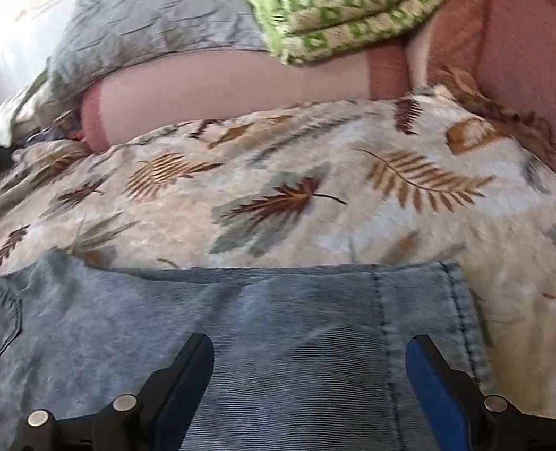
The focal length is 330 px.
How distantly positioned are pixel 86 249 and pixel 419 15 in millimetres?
725

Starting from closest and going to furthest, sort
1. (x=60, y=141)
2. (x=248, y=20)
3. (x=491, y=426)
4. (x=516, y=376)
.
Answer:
(x=491, y=426) → (x=516, y=376) → (x=248, y=20) → (x=60, y=141)

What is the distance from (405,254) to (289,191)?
0.517 ft

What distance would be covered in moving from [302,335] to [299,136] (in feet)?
1.248

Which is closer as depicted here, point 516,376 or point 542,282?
point 516,376

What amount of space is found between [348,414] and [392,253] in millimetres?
155

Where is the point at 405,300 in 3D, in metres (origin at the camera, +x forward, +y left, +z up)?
(0.198, -0.083, -0.049)

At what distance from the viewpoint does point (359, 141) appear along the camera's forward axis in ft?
1.408

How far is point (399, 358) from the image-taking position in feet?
0.558

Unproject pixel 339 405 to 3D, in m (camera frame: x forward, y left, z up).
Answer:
(0.149, -0.030, -0.093)

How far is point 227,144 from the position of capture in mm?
495

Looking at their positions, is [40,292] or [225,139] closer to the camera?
[40,292]

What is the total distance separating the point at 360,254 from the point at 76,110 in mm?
809

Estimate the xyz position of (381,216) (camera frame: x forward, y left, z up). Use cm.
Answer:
(31.2, -10.2, 0.9)

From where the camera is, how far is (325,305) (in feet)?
0.684

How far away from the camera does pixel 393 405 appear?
14.9 centimetres

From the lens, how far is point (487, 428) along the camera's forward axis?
0.181ft

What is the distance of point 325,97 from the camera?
2.148 feet

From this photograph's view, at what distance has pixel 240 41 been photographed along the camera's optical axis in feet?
1.967

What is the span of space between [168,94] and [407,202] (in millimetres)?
577

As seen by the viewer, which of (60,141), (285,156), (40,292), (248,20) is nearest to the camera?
(40,292)

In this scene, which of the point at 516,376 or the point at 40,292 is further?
the point at 40,292

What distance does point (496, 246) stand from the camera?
24.9 cm
